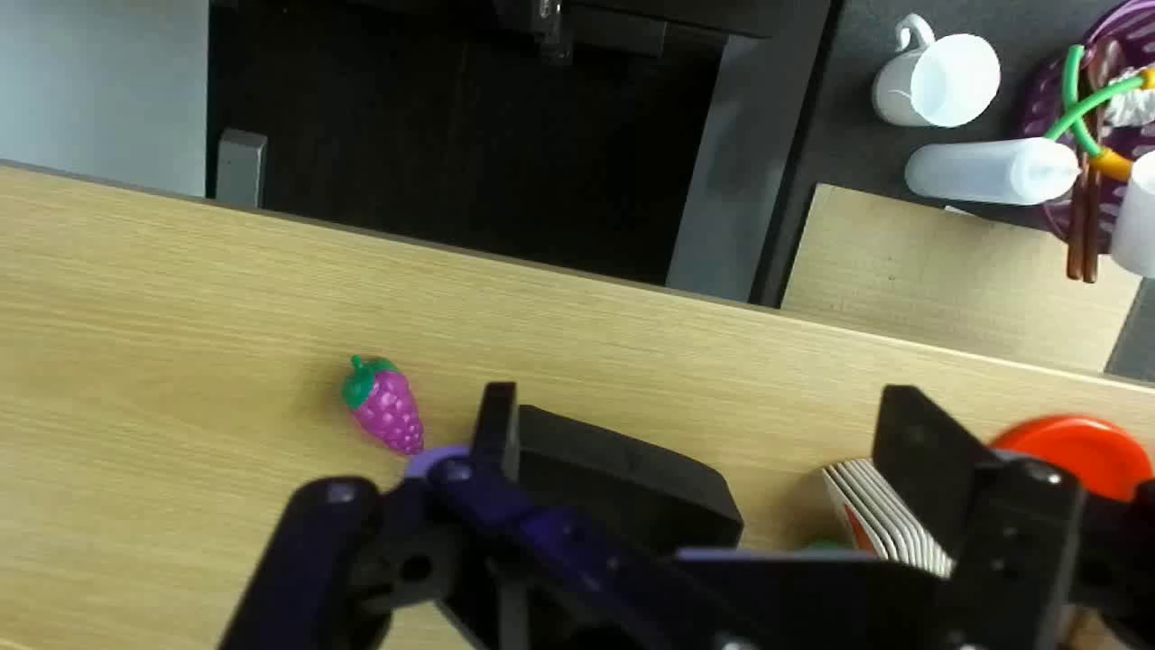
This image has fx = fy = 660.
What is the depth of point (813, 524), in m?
0.509
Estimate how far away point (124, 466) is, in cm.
49.0
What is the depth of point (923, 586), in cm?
9.1
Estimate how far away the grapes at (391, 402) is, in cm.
41.9
